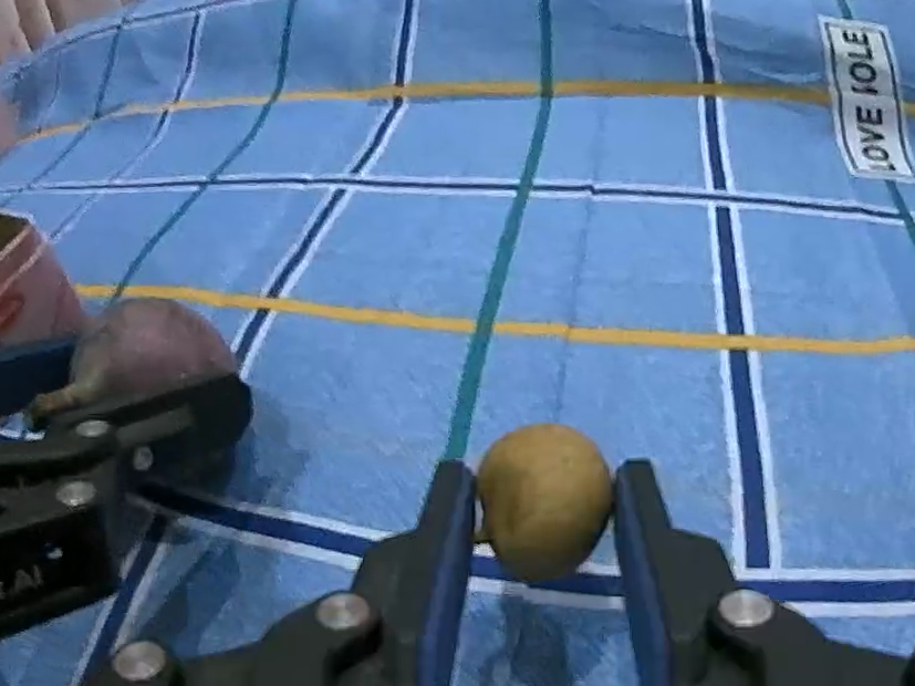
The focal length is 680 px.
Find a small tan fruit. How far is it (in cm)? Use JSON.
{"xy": [542, 476], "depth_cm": 11.3}
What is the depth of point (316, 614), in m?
0.077
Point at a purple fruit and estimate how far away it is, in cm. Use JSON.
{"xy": [143, 346], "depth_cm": 14.3}
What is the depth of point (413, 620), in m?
0.077
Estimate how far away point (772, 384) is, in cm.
18.0
